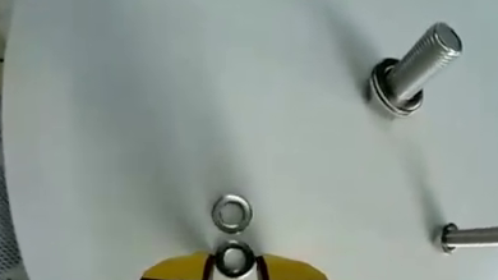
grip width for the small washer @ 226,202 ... 2 cm
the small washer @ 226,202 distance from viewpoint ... 13 cm
